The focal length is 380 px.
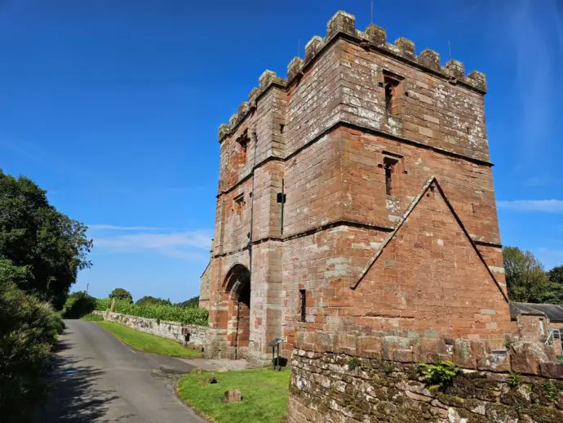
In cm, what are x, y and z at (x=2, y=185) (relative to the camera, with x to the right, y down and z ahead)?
(-2257, -208, 3038)

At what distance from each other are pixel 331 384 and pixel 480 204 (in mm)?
11271

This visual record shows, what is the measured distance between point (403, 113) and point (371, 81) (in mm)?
1711

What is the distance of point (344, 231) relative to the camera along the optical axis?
1137cm

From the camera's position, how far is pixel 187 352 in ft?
63.4

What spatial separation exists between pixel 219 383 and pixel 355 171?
25.8 ft

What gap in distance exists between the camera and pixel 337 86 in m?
12.7

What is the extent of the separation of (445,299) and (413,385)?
7.41 metres

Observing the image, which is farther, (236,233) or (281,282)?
(236,233)

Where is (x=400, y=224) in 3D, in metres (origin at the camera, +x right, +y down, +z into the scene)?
(3.55, 0.38, 11.24)

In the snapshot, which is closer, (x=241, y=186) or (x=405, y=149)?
(x=405, y=149)

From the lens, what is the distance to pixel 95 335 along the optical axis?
24.7 m

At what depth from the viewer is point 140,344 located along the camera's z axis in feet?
68.6

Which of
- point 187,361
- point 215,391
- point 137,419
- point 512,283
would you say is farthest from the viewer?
point 512,283

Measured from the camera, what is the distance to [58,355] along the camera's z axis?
16.8 m

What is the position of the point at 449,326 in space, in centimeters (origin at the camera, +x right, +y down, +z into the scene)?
(506, 346, 1136)

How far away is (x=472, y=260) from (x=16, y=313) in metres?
12.1

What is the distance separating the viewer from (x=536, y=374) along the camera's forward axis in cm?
346

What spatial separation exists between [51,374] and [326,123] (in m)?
12.9

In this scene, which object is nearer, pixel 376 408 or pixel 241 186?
pixel 376 408

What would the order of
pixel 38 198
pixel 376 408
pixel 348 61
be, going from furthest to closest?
pixel 38 198 > pixel 348 61 > pixel 376 408

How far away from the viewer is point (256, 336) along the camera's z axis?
14016mm

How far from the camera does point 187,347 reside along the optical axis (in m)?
20.9
